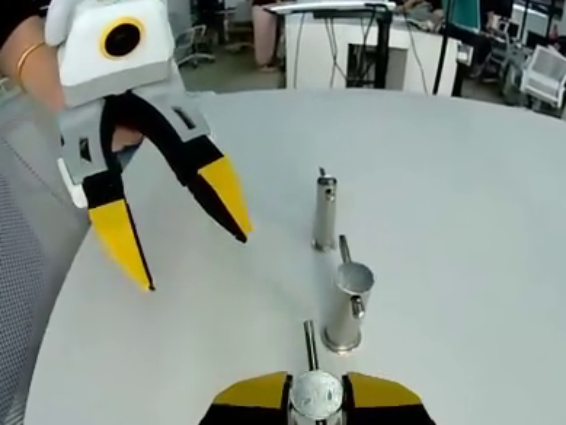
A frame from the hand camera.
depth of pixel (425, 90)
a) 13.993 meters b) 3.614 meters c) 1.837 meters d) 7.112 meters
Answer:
c)
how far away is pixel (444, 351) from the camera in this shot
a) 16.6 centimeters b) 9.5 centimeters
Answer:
a)
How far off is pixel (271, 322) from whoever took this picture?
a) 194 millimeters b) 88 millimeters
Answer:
a)
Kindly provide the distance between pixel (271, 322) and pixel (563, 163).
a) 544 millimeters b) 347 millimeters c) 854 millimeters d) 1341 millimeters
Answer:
a)
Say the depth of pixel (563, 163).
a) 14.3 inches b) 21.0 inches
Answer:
a)
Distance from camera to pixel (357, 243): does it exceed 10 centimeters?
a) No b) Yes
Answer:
b)
